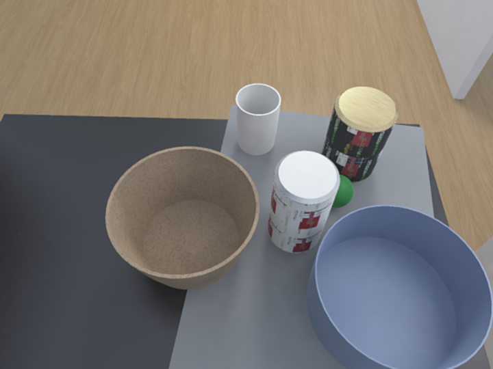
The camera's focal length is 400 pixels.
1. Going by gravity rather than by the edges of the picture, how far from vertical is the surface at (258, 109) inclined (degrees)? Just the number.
2
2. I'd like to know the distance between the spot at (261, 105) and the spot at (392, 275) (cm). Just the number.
28
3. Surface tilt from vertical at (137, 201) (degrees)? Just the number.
13
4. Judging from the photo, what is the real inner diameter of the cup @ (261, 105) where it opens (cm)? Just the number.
5
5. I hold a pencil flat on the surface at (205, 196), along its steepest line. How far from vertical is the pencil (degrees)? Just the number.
15
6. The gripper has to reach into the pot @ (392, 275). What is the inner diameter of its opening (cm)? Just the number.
17
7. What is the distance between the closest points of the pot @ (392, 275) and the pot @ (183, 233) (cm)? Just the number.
7
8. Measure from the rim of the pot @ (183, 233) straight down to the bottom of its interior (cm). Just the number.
8
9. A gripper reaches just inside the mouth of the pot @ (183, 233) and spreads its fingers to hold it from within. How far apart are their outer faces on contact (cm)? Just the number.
15
